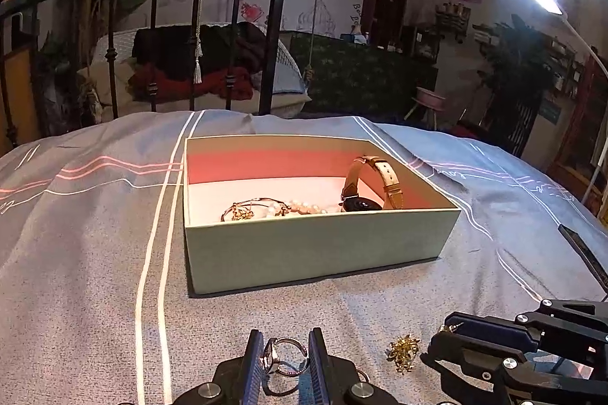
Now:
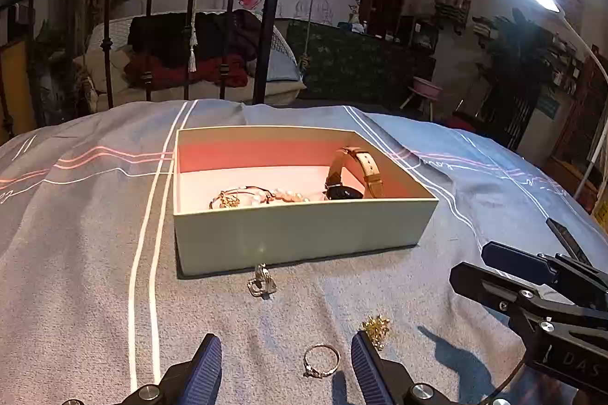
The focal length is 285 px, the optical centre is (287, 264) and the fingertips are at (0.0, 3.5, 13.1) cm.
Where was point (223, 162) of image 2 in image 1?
[234, 173]
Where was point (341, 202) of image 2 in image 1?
[360, 213]
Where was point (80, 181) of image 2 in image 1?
[84, 192]
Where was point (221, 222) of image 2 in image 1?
[236, 235]
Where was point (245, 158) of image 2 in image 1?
[257, 169]
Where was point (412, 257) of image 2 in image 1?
[435, 270]
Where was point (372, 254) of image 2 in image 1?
[395, 268]
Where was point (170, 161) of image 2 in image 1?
[177, 172]
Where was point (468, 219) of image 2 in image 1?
[486, 229]
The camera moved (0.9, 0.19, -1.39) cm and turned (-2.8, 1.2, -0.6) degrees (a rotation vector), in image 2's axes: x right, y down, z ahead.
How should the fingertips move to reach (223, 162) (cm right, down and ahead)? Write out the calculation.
In image 1: (234, 173)
Lens distortion: small
With the camera's turn undone = (234, 173) rotated by (2.8, -1.2, 0.6) degrees = (228, 156)
Parallax in y = 156 − 162 = -6 px, too small to triangulate
Estimated depth ≈ 27.6 cm
Right of the camera ≈ -6.6 cm
Down from the camera ≈ -10.5 cm
From the fingertips = (right, down, depth) − fingertips = (-6.6, -10.5, 27.6) − (0.0, 3.5, 13.1) = (-6.6, -14.0, 14.5) cm
Between the fingers? no
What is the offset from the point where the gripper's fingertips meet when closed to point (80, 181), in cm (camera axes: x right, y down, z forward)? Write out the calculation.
In image 1: (84, 192)
Lens distortion: too large to triangulate
Estimated depth ≈ 22.8 cm
Right of the camera ≈ -21.3 cm
Down from the camera ≈ -8.5 cm
From the fingertips = (right, down, depth) − fingertips = (-21.3, -8.5, 22.8) − (0.0, 3.5, 13.1) = (-21.3, -12.0, 9.7) cm
Between the fingers? no
